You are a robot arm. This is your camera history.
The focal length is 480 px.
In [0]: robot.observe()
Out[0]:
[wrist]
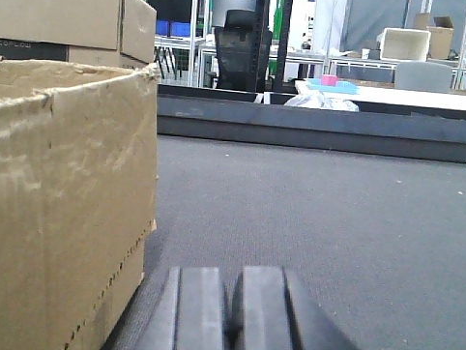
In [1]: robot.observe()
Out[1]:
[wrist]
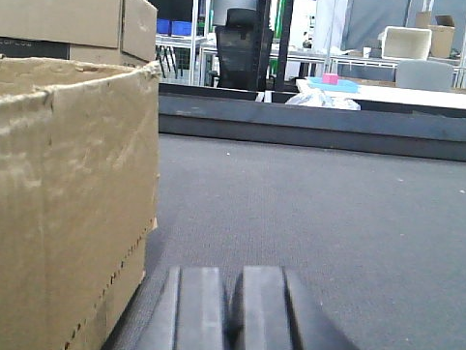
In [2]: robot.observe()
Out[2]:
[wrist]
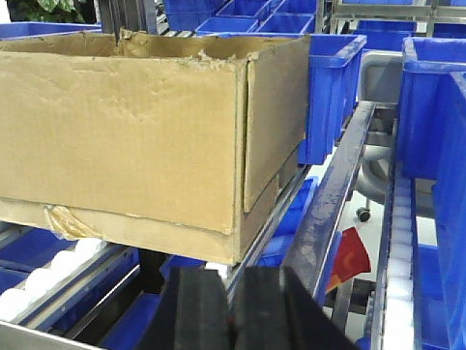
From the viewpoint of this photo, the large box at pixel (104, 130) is 45cm away.
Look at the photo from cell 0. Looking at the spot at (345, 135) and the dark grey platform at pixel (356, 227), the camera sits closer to the dark grey platform at pixel (356, 227).
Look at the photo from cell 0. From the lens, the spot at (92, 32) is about 95cm away.
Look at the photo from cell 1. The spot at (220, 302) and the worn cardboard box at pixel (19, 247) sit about 11cm from each other.
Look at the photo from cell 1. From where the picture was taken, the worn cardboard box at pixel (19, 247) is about 18cm away.
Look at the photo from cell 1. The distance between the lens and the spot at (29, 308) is 19cm.
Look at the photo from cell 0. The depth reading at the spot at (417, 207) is 70cm.
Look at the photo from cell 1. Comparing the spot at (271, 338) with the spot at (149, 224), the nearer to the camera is the spot at (271, 338).
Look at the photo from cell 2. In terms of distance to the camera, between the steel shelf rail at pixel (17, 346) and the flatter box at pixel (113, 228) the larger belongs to the flatter box.
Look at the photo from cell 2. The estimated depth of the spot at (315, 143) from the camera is 73cm.
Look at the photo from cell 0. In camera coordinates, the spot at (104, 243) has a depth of 30cm.
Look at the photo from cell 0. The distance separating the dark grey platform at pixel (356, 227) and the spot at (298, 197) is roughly 12cm.
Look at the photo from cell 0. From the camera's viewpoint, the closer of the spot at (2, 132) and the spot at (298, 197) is the spot at (2, 132).
